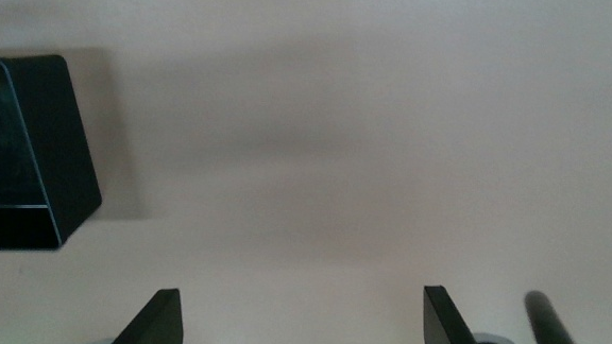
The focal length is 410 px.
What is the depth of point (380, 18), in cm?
48.1
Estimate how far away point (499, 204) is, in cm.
54.6
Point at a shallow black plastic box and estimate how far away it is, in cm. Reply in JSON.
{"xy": [43, 185], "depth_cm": 47.1}
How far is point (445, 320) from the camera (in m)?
0.12
